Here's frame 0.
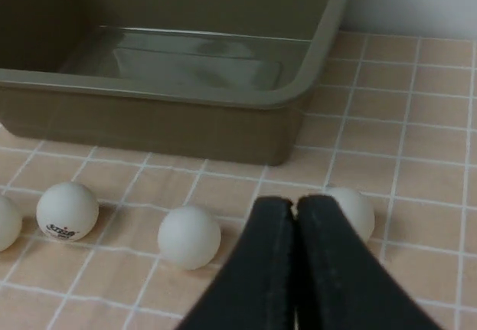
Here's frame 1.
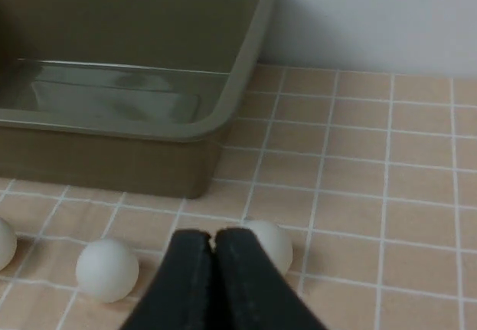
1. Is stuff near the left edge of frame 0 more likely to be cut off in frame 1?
Yes
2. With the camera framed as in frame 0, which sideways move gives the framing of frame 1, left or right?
Right
